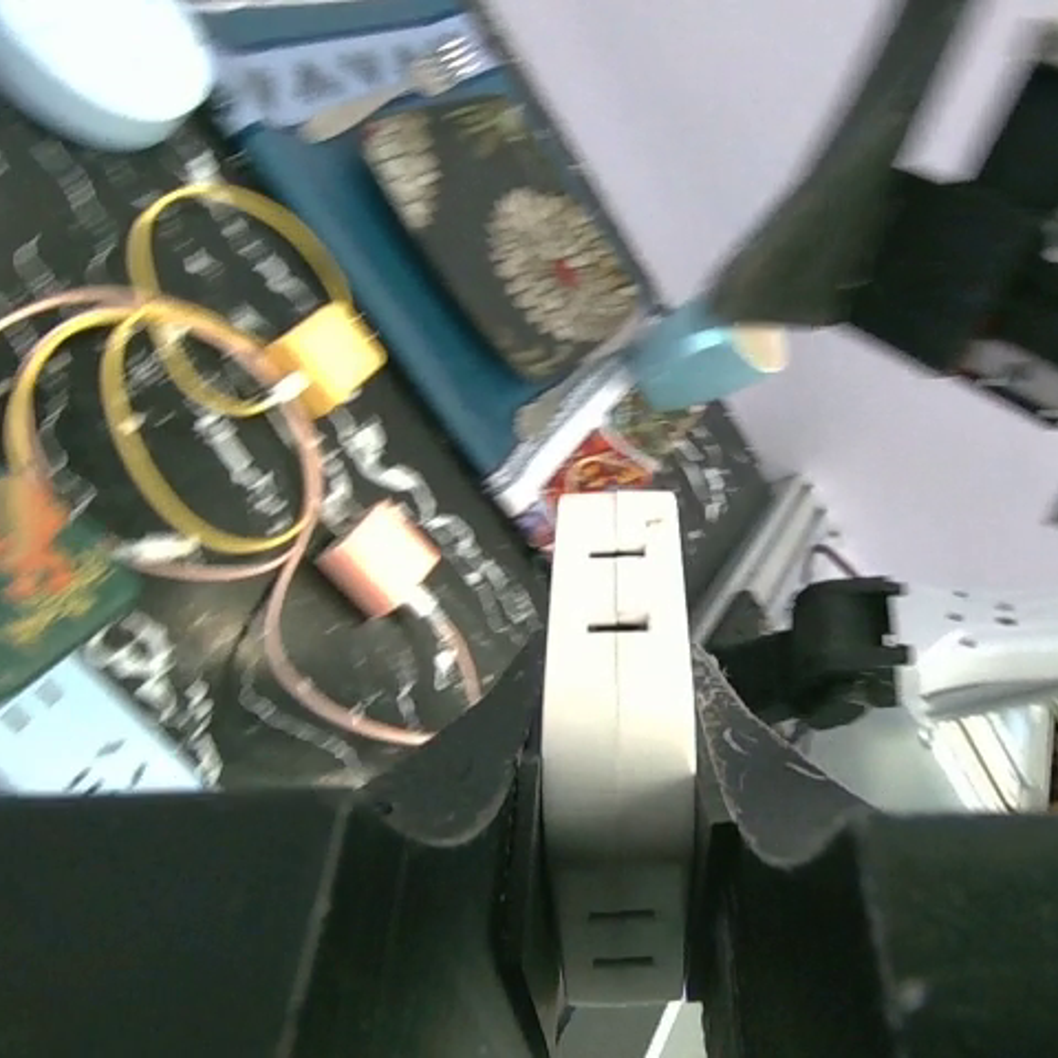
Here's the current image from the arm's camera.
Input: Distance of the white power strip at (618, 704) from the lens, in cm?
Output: 9.3 cm
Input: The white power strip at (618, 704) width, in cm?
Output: 1.6 cm
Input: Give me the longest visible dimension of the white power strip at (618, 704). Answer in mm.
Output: 64 mm
